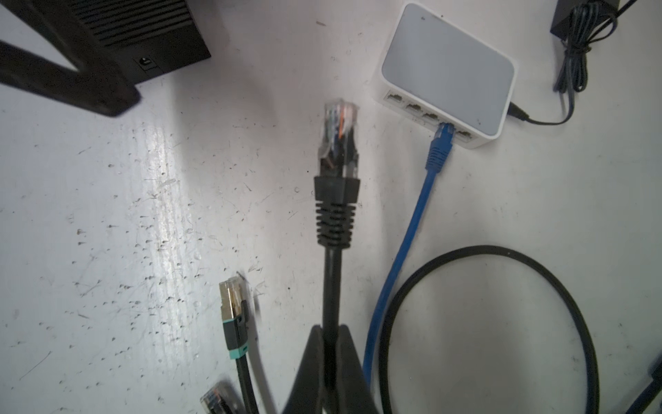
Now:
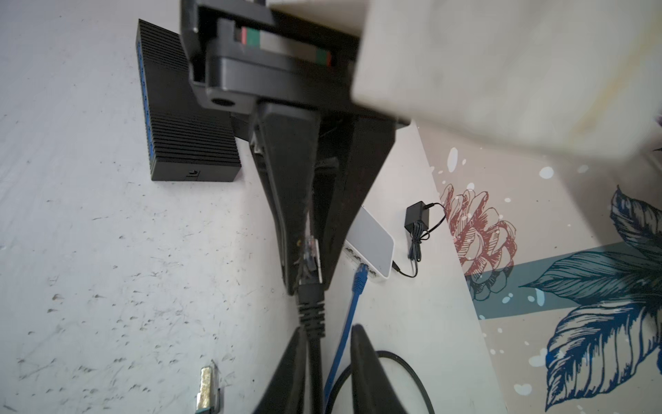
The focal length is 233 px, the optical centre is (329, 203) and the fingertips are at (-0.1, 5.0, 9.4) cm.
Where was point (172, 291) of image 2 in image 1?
[177, 210]
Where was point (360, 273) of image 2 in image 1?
[438, 140]
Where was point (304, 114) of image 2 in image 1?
out of view
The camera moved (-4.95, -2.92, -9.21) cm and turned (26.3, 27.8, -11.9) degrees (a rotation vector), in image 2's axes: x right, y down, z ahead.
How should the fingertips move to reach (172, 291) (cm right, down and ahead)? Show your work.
Match in image 1: (177, 210)
Lens distortion: small
Without the rotation = (177, 210) rotated by (-26.3, -27.8, 11.9) degrees = (-155, 297)
Parallax in x = -155 - 172 = -327 px
Pixels from centre = -155 - 329 = -484 px
Depth = (focal length * move right - pixels from centre * move ahead) / parallax = (233 * (-4.95) - (-484) * (-9.21)) / (-327) = (-1153.35 - 4457.64) / (-327) = -5610.99 / (-327) = 17.2 cm
Right of the camera ≈ -11.7 cm
Down from the camera ≈ 6.1 cm
Offset = (right, down, depth) - fingertips = (-11.7, 6.1, 17.2) - (-0.1, 5.0, 9.4) = (-11.6, 1.1, 7.8) cm
Between the fingers? no
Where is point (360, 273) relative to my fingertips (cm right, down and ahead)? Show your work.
Match in image 1: (438, 140)
Lens distortion: small
Without the rotation = (438, 140) rotated by (-26.3, -27.8, 11.9) degrees = (315, 261)
Parallax in x = 315 - 360 = -45 px
Pixels from centre = 315 - 329 = -14 px
Depth = (focal length * move right - pixels from centre * move ahead) / parallax = (233 * (-4.95) - (-14) * (-9.21)) / (-45) = (-1153.35 - 128.94) / (-45) = -1282.29 / (-45) = 28.5 cm
Right of the camera ≈ 3.8 cm
Down from the camera ≈ 8.0 cm
Offset = (right, down, depth) - fingertips = (3.8, 8.0, 28.5) - (-0.1, 5.0, 9.4) = (3.9, 3.0, 19.1) cm
Between the fingers? no
